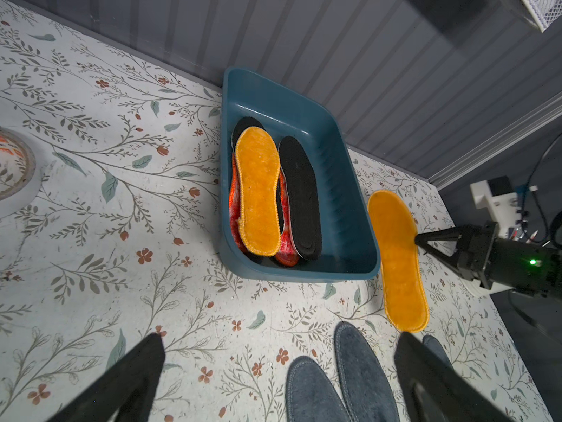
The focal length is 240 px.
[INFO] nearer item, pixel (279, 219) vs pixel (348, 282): pixel (279, 219)
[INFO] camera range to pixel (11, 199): 21.2 cm
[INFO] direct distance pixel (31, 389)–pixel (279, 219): 27.6 cm
